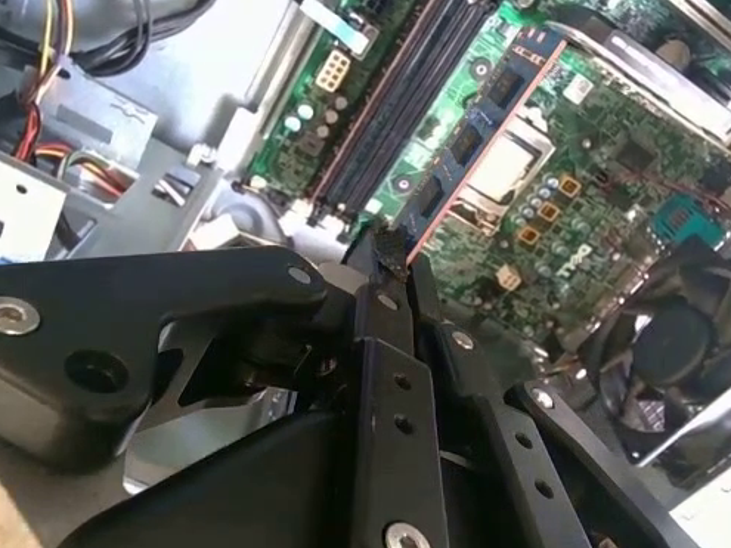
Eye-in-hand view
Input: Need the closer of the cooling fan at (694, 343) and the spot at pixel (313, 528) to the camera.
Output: The spot at pixel (313, 528)
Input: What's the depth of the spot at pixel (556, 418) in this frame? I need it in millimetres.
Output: 110 mm
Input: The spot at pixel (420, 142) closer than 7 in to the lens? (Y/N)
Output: N
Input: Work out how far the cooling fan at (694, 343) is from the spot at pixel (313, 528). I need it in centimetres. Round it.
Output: 26 cm
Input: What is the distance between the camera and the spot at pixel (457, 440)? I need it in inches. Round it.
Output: 4 in
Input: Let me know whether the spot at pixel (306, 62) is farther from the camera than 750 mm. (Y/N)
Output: N
